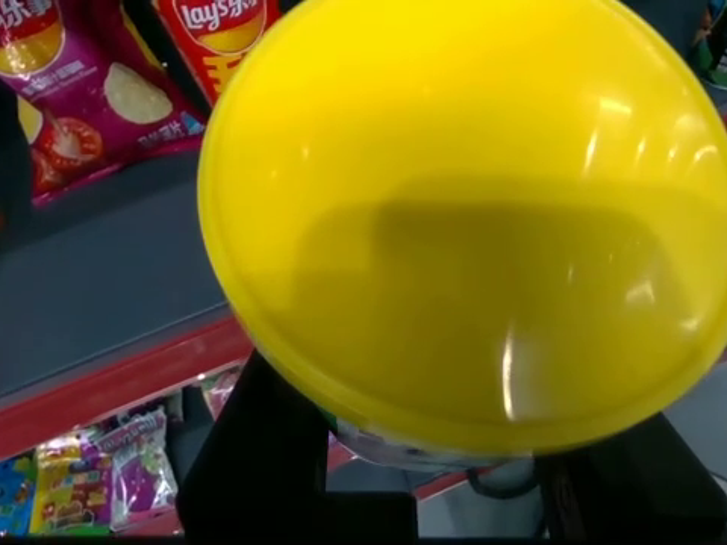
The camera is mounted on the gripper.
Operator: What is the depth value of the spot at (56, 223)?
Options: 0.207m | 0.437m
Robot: 0.437m
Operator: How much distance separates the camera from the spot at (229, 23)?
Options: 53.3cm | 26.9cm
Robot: 26.9cm
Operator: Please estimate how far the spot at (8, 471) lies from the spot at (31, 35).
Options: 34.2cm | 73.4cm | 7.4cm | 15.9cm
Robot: 73.4cm
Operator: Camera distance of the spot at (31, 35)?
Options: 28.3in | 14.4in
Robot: 14.4in
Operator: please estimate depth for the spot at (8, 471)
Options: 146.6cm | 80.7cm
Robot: 80.7cm
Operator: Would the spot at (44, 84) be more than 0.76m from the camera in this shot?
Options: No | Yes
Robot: No
